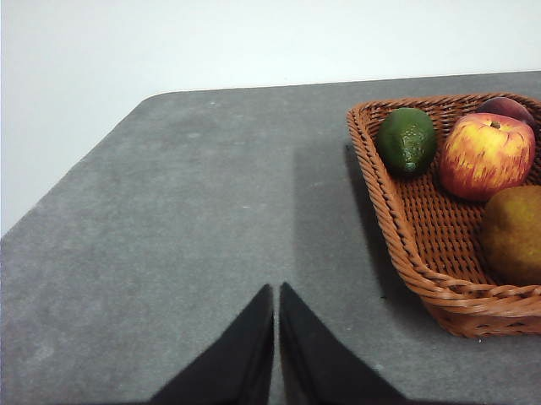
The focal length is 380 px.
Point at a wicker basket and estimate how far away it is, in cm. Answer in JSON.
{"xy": [428, 227], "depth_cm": 31.3}
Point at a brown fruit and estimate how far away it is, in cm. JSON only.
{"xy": [511, 219], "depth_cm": 24.1}
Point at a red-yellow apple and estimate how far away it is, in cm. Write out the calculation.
Location: (489, 148)
Opposite edges: (478, 200), (496, 114)
Span in the image = sqrt((496 - 478)**2 + (200 - 114)**2) = 88 px
Real span ~ 7.4 cm
Depth = focal length * real span / span in the image = 380 * 7.4 / 88 = 32.0 cm
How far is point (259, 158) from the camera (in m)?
0.464
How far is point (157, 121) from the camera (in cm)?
60.2
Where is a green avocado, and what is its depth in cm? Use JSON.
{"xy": [407, 145], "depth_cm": 35.0}
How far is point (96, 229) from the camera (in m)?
0.360
